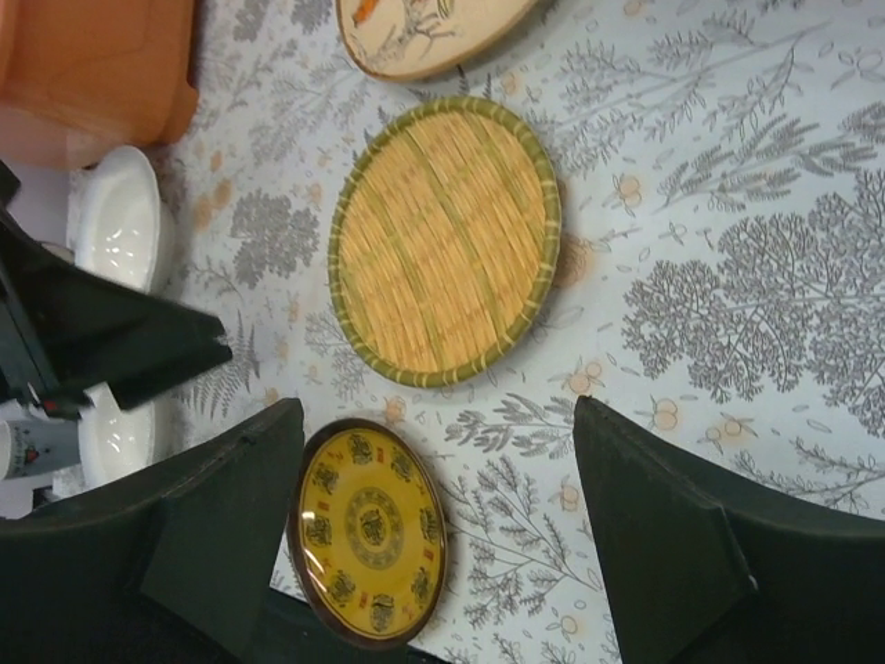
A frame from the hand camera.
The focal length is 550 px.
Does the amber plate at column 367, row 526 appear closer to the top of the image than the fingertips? No
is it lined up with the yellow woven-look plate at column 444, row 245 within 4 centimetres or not No
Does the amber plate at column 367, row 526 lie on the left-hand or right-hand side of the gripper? Left
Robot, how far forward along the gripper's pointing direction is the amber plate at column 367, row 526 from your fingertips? Approx. 6.1 centimetres
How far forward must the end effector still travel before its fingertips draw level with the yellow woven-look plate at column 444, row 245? Approx. 18.4 centimetres
